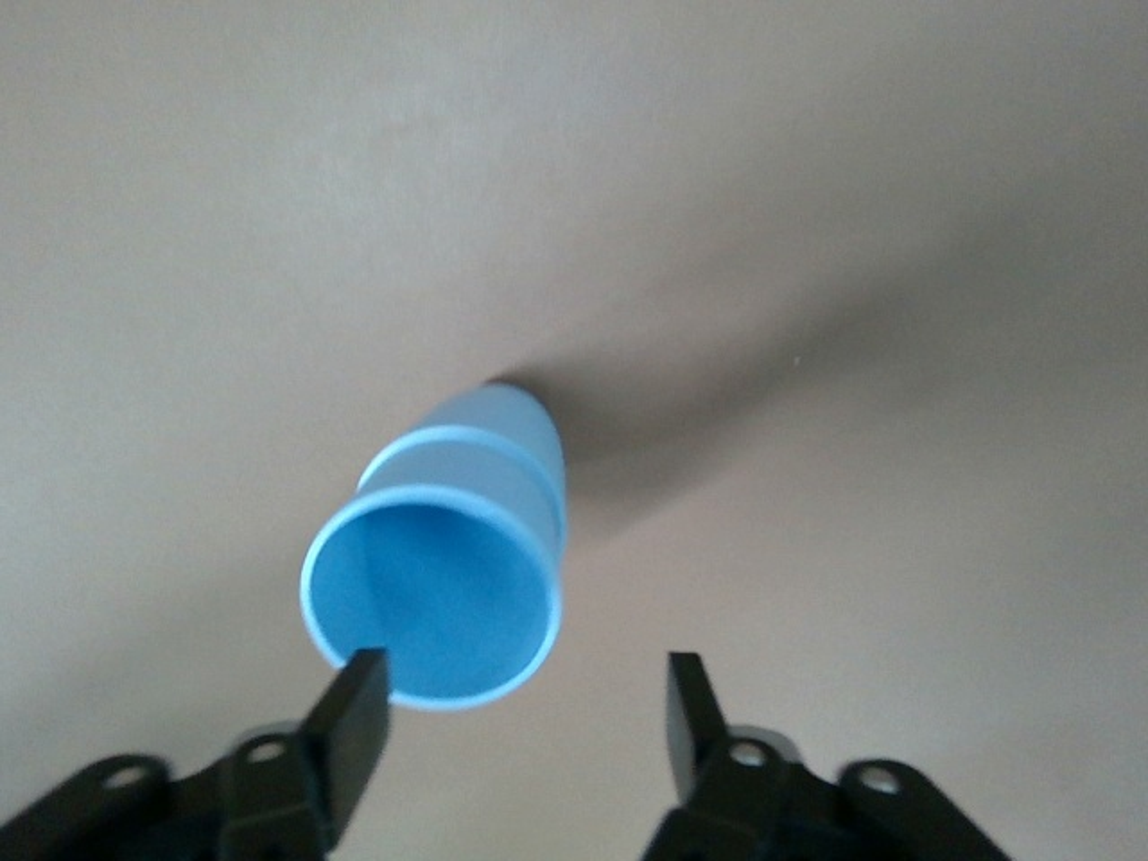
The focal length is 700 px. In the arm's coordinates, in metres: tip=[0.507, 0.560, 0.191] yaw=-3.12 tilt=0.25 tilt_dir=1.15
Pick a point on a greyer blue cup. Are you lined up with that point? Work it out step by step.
Greyer blue cup: pixel (433, 569)
Going straight down, the gripper lands at: (552, 601)
Error right in the picture ~ -0.054 m
Error up in the picture ~ -0.025 m (measured parallel to the ground, though from here the point appears above the landing spot)
Picture right, in the arm's axes = (cos(yaw), sin(yaw)) = (cos(-3.12), sin(-3.12)) = (-1.000, -0.022)
Picture up, in the arm's axes = (-sin(yaw), cos(yaw)) = (0.022, -1.000)
Move = error right * picture right + error up * picture up = -0.054 * (-1.000, -0.022) + (-0.025) * (0.022, -1.000) = (0.053, 0.026) m
Target = tip + move = (0.507, 0.560) + (0.053, 0.026) = (0.560, 0.586) m
Distance to move = sqrt(0.053**2 + 0.026**2) = 0.059 m
Lined up (within 0.02 m)? 0.059 >= 0.02, so no
